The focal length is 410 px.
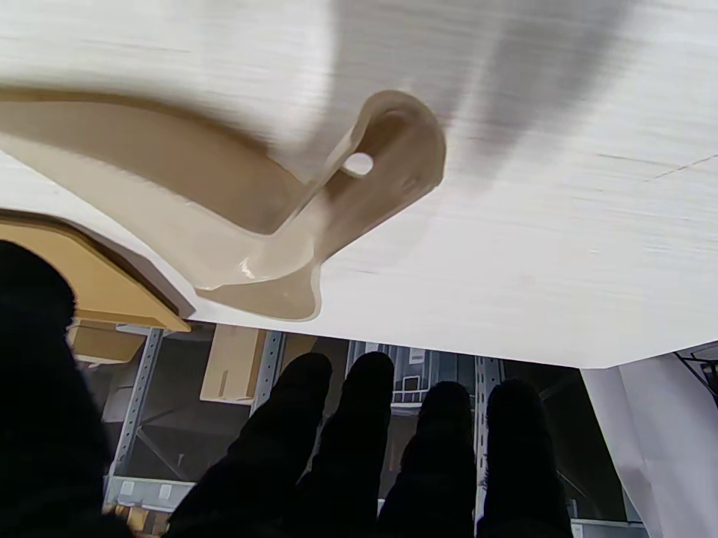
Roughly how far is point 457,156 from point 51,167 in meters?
0.241

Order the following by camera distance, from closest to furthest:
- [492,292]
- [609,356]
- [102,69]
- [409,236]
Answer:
1. [102,69]
2. [409,236]
3. [492,292]
4. [609,356]

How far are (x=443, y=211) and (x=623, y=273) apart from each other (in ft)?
0.493

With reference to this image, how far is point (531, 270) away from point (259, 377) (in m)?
0.520

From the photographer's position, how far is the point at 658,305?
33.4cm

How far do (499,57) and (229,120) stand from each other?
125 millimetres

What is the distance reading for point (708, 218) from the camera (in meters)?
0.219

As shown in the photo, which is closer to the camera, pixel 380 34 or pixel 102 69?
pixel 380 34

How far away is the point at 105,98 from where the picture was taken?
0.196 m

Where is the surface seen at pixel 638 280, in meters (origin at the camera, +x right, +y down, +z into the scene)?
(0.206, 0.009, 0.297)

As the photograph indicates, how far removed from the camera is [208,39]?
0.160 m

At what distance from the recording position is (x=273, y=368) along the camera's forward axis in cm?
69.1

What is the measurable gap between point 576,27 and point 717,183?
12.3cm

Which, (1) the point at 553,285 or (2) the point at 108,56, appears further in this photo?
(1) the point at 553,285

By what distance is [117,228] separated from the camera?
0.318m

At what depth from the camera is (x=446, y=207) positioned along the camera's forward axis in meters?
0.243

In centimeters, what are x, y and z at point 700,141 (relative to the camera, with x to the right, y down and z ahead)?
(14.6, -5.4, 17.3)

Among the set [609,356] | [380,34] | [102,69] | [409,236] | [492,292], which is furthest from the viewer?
[609,356]

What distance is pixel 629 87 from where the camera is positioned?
0.503ft

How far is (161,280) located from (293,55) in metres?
0.323

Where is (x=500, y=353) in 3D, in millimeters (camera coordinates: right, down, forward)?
(188, 113, 539)

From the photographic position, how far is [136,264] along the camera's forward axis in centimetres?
38.7

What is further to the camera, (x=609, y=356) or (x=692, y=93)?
(x=609, y=356)
